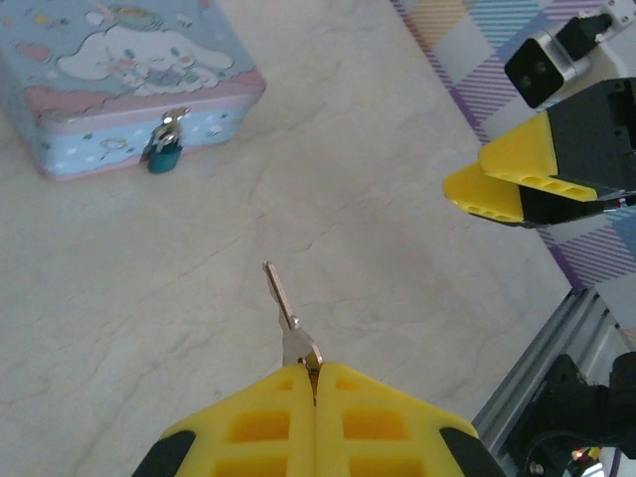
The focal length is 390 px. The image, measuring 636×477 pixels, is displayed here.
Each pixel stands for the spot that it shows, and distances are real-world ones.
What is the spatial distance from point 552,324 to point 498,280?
0.388ft

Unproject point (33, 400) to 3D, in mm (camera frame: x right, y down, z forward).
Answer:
(-163, 94, 226)

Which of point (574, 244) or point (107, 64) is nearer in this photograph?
point (107, 64)

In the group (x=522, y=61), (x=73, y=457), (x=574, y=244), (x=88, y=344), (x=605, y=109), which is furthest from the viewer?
(x=574, y=244)

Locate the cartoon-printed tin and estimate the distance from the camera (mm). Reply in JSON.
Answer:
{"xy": [120, 70], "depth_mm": 259}

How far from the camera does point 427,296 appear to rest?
1.448ft

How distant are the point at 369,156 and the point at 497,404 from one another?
1.061ft

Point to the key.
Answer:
(283,309)

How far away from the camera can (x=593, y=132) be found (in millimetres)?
198

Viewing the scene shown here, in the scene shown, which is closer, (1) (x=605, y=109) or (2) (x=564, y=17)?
(1) (x=605, y=109)

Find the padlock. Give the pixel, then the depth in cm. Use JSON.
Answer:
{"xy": [164, 153], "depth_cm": 30.6}

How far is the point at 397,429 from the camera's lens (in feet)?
0.228

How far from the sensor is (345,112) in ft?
1.640

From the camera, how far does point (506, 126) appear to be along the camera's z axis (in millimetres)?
709

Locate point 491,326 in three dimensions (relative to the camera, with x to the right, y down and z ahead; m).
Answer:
(0.222, 0.108, 0.482)

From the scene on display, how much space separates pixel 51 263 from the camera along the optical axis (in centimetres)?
25.9

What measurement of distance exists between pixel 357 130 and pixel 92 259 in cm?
34.5

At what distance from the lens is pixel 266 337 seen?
319mm

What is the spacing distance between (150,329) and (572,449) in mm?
465

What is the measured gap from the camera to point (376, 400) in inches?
2.87
